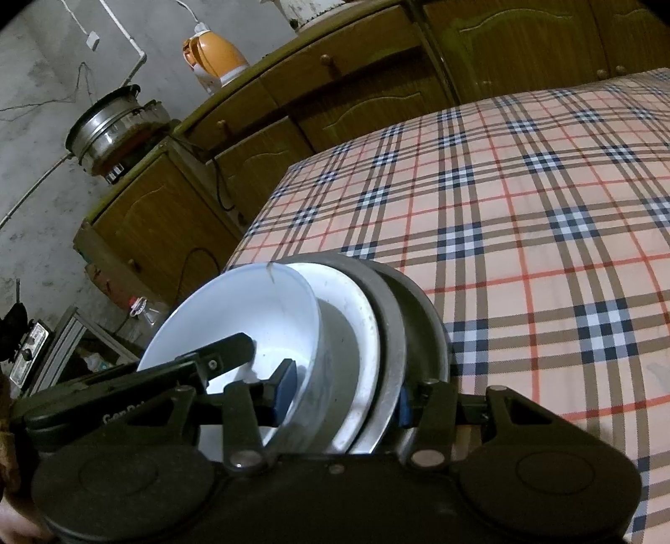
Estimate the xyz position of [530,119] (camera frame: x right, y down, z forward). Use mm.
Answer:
(258, -230, 308)

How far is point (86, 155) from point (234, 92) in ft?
2.03

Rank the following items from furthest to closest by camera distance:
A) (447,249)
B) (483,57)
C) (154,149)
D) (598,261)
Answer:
(154,149) > (483,57) > (447,249) > (598,261)

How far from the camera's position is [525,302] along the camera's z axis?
7.08 inches

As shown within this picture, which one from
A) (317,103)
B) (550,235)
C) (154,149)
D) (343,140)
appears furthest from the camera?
(154,149)

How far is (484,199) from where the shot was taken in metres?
0.26

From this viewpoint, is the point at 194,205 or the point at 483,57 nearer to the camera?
the point at 483,57

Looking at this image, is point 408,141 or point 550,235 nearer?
point 550,235

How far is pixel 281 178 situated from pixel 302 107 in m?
0.23

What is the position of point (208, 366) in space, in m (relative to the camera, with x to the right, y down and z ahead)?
(-0.063, 0.036, 0.142)

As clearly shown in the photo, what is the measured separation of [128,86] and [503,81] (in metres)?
1.12

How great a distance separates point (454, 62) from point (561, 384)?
632 millimetres

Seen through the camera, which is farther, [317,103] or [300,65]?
[317,103]

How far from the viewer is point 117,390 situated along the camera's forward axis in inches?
3.46

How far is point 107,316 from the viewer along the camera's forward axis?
1.55 m

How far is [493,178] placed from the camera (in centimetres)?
27.3

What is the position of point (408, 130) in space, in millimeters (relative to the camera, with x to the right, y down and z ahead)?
(117, -263, 448)

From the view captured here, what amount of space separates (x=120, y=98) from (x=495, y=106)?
1105 millimetres

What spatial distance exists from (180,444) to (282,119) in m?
0.80

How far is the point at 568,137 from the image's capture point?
25.2cm

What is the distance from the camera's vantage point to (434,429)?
66 mm

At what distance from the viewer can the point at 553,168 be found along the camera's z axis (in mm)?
237

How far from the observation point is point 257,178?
87.3 cm
